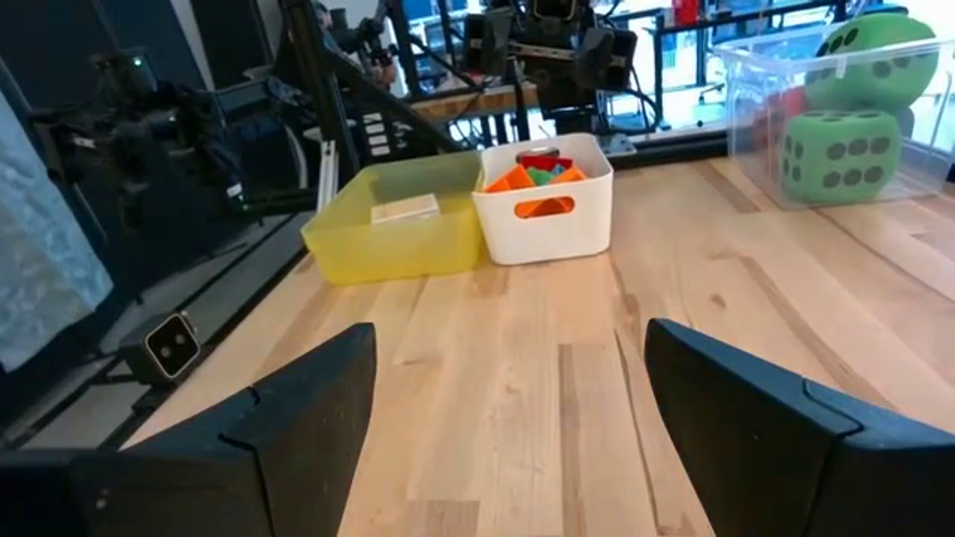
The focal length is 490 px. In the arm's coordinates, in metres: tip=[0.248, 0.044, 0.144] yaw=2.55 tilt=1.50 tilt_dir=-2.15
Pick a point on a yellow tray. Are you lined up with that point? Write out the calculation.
Yellow tray: at (426, 246)
Where the gripper would land if it went straight down: below the picture
Error right in the picture ≈ -0.086 m
Error up in the picture ≈ 0.365 m
Picture right, in the arm's axes = (cos(yaw), sin(yaw)) = (cos(2.55), sin(2.55)) = (-0.830, 0.558)
Picture up, in the arm's axes = (-sin(yaw), cos(yaw)) = (-0.558, -0.830)
Move = error right · picture right + error up · picture up = -0.086 · (-0.830, 0.558) + 0.365 · (-0.558, -0.830) = (-0.132, -0.351) m
New position = tip + move = (0.248, 0.044) + (-0.132, -0.351) = (0.116, -0.307) m
Length of the move = √((-0.132)² + (-0.351)²) = 0.375 m
Lined up (within 0.02 m)? 0.375 ≥ 0.02, so no
